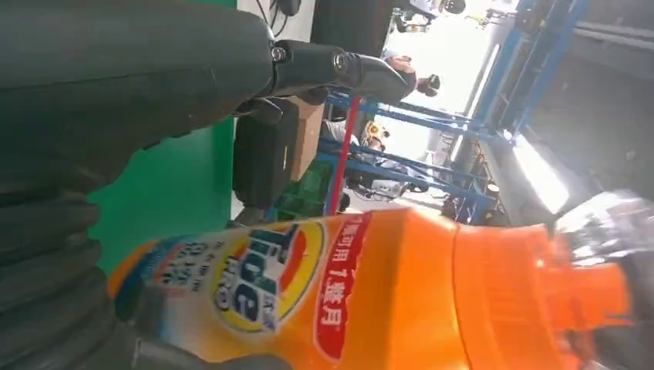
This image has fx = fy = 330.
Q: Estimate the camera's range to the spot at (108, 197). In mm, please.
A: The estimated depth of the spot at (108, 197) from the camera is 463 mm.
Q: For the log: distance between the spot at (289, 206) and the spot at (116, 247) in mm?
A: The segment joining the spot at (289, 206) and the spot at (116, 247) has a length of 2735 mm.
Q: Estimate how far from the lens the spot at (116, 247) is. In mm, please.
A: Along the camera's viewing axis, the spot at (116, 247) is 500 mm out.
